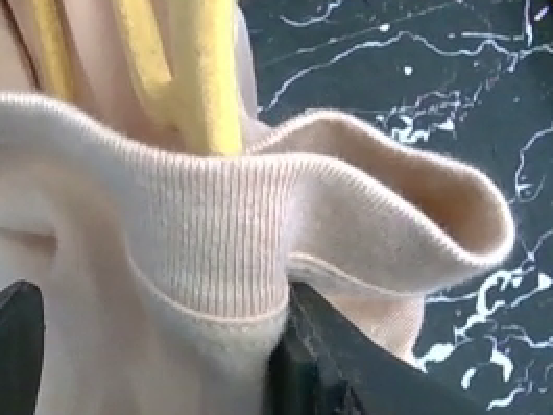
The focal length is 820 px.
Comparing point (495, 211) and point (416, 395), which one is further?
point (495, 211)

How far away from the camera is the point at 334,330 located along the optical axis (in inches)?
4.69

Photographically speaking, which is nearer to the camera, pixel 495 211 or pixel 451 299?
pixel 495 211

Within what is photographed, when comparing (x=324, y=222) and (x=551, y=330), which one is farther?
(x=551, y=330)

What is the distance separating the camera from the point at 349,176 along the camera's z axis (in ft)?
0.40

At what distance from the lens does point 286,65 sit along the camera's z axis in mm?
443

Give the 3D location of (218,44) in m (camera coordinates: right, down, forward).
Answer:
(-0.008, -0.023, 0.114)

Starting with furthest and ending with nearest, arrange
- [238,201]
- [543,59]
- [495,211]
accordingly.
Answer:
[543,59]
[495,211]
[238,201]

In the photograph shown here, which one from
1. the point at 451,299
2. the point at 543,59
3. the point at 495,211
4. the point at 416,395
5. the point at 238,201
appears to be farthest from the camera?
the point at 543,59

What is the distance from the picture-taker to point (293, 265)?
0.13 meters

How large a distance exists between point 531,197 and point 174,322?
0.37 m

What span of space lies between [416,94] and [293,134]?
33.4cm

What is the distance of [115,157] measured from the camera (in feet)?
0.37

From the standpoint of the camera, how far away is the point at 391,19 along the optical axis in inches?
18.12

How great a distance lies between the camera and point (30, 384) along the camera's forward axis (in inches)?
5.53

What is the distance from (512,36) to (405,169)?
1.203 ft

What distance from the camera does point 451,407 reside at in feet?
0.30

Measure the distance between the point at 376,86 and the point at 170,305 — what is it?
34.7 centimetres

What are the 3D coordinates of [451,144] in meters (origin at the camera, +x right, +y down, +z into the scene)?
(0.094, -0.034, 0.456)

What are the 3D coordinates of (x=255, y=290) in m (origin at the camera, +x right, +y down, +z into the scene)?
(-0.003, 0.012, 0.121)

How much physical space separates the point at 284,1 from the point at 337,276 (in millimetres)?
337

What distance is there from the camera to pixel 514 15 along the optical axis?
477 mm

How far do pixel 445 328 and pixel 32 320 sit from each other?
0.32m
